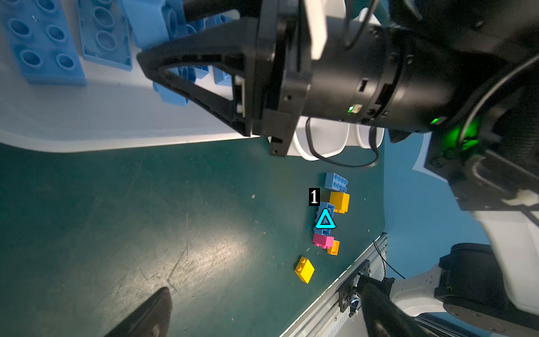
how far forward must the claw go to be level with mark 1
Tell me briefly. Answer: Around 25.5 cm to go.
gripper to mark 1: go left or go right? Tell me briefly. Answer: Pretty sure it's right.
